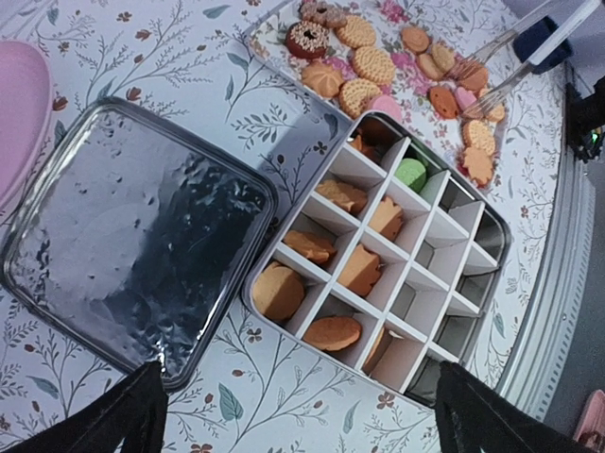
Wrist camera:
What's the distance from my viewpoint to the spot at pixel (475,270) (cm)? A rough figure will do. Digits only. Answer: 27
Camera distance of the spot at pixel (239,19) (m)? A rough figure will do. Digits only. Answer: 0.29
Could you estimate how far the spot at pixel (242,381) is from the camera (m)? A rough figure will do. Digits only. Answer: 0.22
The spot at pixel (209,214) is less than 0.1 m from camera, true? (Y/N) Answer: N.
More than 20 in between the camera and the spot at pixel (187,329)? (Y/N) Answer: N.
